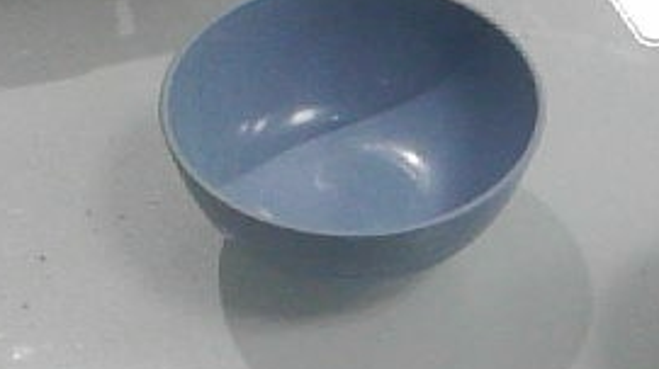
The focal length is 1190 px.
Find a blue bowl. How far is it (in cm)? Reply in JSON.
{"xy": [353, 117], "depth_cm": 48.2}
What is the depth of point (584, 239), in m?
0.452
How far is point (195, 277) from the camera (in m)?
0.444
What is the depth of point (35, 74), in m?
0.516
